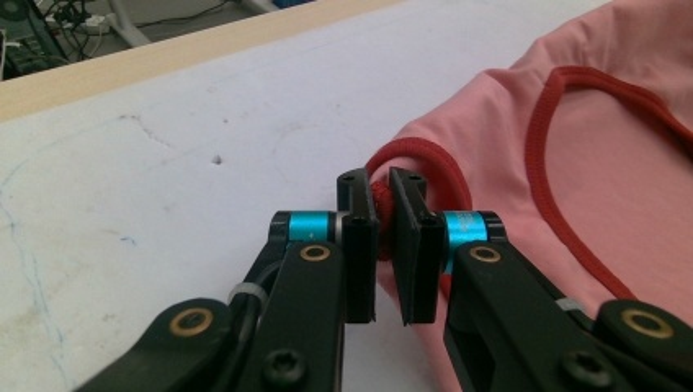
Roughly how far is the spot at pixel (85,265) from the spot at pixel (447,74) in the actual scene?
roughly 252 mm

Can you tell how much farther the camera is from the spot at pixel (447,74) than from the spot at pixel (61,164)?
roughly 86 mm

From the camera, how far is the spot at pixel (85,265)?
roughly 148 mm

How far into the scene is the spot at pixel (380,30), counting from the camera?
roughly 303 mm

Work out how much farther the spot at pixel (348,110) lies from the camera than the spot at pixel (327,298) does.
roughly 169 mm

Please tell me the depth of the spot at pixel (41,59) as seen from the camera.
roughly 1166 mm

